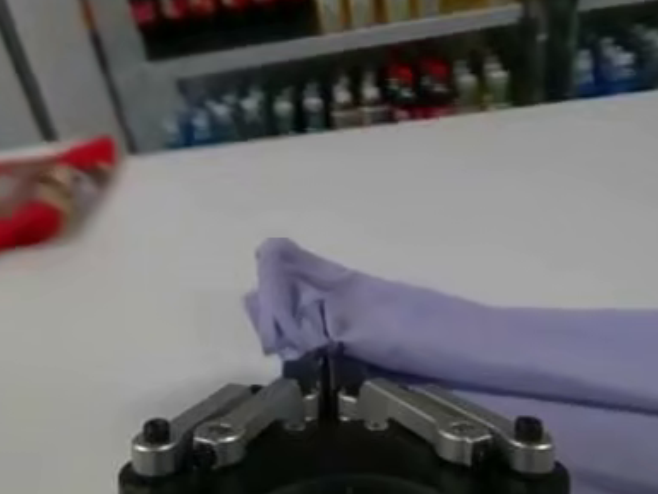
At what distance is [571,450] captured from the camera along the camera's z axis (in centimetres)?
25.1

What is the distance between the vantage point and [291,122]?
1.403 meters

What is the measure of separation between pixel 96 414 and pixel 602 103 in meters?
0.488

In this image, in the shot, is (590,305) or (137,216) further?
(137,216)

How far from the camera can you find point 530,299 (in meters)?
0.327

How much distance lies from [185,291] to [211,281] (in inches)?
0.74

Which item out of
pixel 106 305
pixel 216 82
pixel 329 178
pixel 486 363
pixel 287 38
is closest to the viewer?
pixel 486 363

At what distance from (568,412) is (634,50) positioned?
1340mm

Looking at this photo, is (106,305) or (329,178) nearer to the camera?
(106,305)

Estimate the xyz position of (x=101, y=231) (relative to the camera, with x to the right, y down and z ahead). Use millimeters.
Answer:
(-197, -13, 474)

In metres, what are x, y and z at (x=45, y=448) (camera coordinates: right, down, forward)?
(-0.149, 0.106, 0.287)

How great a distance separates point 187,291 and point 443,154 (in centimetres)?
24.7

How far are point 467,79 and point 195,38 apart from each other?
65.1 centimetres

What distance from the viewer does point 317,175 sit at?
49.6 centimetres

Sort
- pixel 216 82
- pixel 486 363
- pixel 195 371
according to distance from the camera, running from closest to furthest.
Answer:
1. pixel 486 363
2. pixel 195 371
3. pixel 216 82

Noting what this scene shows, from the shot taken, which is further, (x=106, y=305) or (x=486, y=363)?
(x=106, y=305)

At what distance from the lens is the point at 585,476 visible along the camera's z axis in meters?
0.232

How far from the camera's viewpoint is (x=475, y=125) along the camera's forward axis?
525mm

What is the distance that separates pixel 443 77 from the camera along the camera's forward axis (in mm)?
1334

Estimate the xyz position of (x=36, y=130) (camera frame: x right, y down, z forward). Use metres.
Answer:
(-1.130, -0.448, 2.084)

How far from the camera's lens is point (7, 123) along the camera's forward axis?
207.7cm

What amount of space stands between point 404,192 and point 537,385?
0.209 meters

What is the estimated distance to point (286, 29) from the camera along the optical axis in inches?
50.90
